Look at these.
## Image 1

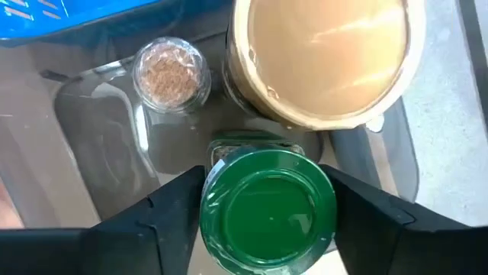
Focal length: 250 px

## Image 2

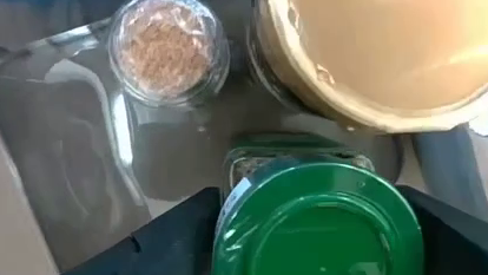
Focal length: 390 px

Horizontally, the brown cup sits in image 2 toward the right.
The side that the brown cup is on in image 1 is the right.
